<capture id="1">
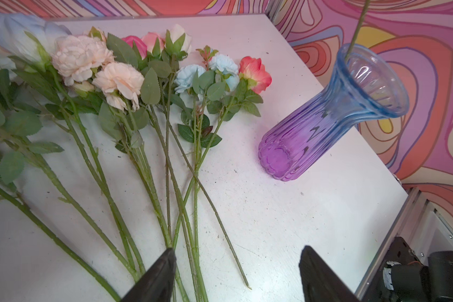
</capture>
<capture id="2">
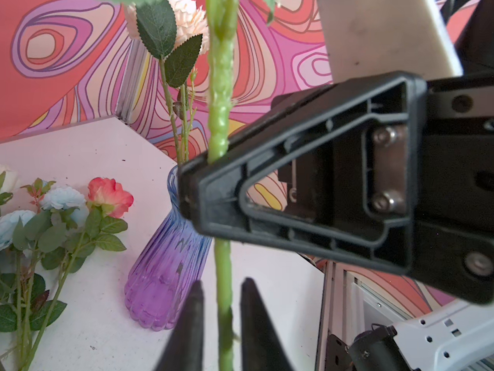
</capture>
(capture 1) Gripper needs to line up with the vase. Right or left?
Right.
